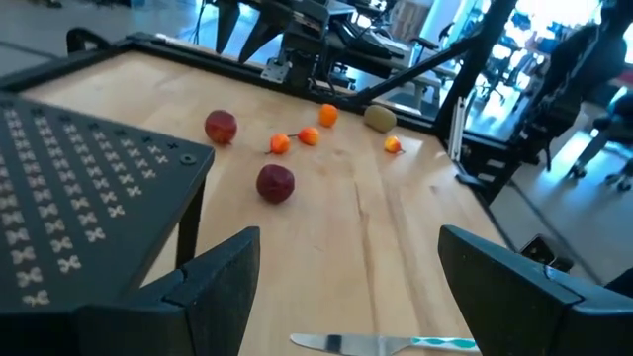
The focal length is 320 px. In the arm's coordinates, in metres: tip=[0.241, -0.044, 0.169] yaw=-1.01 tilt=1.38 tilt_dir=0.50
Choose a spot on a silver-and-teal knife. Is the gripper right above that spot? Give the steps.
Silver-and-teal knife: pixel (321, 341)
Spot straight below the gripper: below the image
Offset right in the image ≈ 0.045 m
Offset up in the image ≈ 0.073 m
Image right, in the arm's axes = (cos(yaw), sin(yaw)) = (cos(-1.01), sin(-1.01)) = (0.532, -0.847)
Image up, in the arm's axes = (-sin(yaw), cos(yaw)) = (0.847, 0.532)
Move = offset right × image right + offset up × image up = 0.045 × (0.532, -0.847) + 0.073 × (0.847, 0.532) = (0.086, 0.001) m
New position = tip + move = (0.241, -0.044) + (0.086, 0.001) = (0.327, -0.043) m
Length of the move = √(0.086² + 0.001²) = 0.086 m
Lined up (within 0.02 m)? 0.086 ≥ 0.02, so no
